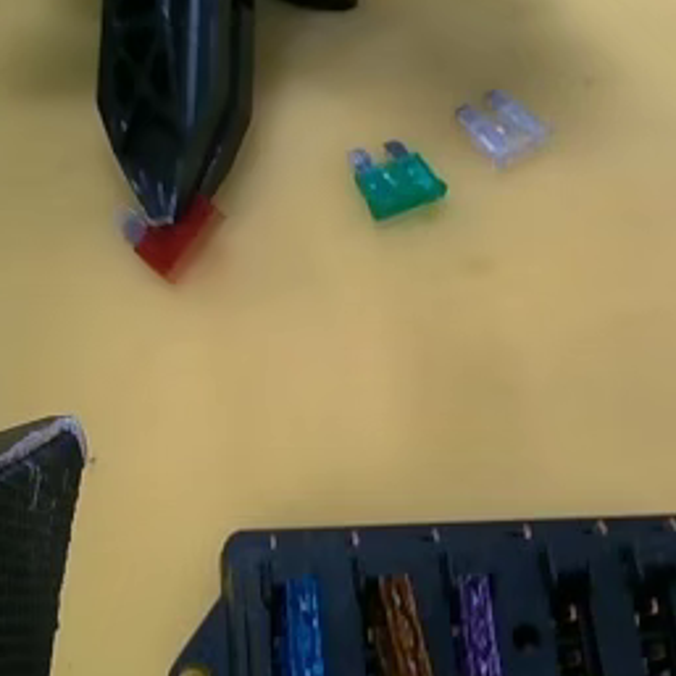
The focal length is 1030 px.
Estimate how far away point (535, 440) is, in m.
0.219
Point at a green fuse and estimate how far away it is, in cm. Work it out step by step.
Location: (401, 185)
Endpoints: (361, 189), (428, 165)
Size in pixels = √((428 - 361)² + (189 - 165)²) = 71 px
True size ≈ 1.7 cm
Distance = focal length · true size / size in pixels = 1030 · 1.7 / 71 = 24.7 cm
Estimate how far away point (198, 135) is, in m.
0.210
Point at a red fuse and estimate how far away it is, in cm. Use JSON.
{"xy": [172, 245], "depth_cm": 21.4}
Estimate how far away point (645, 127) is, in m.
0.266
